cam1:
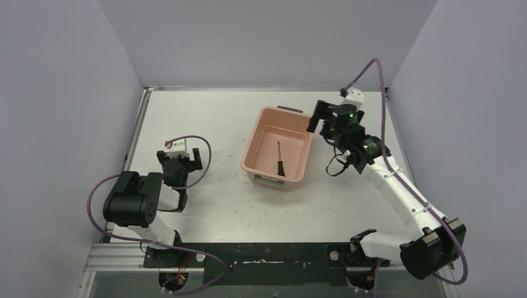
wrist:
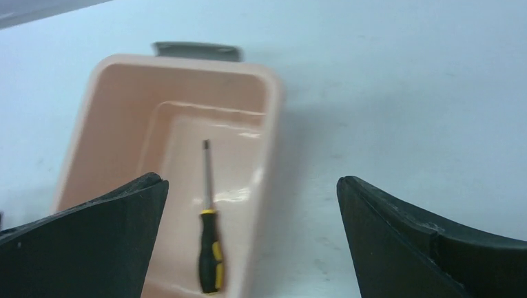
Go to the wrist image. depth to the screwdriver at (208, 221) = 395mm
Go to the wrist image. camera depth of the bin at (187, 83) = 333mm
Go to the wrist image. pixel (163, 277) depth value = 399mm
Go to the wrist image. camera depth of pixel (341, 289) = 353mm
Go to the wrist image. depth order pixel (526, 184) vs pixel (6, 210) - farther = pixel (6, 210)
